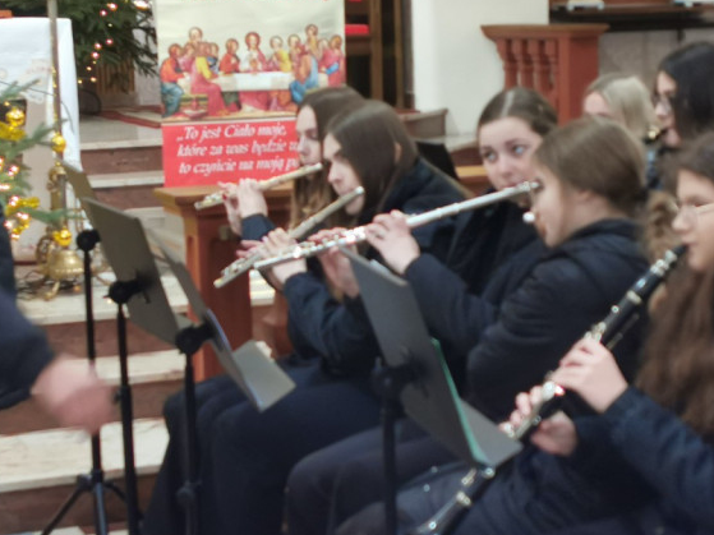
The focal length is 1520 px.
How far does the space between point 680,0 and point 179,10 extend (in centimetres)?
508

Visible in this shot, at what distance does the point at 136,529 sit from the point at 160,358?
5.80ft

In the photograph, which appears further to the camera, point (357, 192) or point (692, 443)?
point (357, 192)

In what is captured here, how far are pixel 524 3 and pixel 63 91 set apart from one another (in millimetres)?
3437

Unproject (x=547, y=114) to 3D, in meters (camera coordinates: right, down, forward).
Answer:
(0.41, -0.33, 3.31)

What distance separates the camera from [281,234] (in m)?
3.53

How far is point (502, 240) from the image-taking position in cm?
332

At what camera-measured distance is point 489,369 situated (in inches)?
113

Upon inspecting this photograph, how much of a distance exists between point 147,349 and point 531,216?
254 cm

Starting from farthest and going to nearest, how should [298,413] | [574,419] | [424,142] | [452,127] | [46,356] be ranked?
[452,127] > [424,142] > [298,413] > [574,419] > [46,356]

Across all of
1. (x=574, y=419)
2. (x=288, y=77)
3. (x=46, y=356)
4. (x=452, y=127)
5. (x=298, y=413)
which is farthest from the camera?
(x=452, y=127)

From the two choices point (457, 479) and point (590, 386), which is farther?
point (457, 479)

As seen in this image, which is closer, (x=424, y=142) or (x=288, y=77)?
(x=424, y=142)

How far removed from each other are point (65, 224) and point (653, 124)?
7.44 feet

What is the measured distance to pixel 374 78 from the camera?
8892mm

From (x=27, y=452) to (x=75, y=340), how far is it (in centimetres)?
63

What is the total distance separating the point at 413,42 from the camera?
857 centimetres

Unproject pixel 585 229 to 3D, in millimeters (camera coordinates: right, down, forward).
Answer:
(424, -71, 2830)

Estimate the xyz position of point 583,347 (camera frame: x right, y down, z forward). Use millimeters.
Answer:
(351, 125, 2367)

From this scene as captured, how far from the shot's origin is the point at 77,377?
204cm

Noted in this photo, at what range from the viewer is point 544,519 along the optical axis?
8.71 ft

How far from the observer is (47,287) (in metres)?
5.51

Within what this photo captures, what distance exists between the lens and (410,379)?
91.2 inches
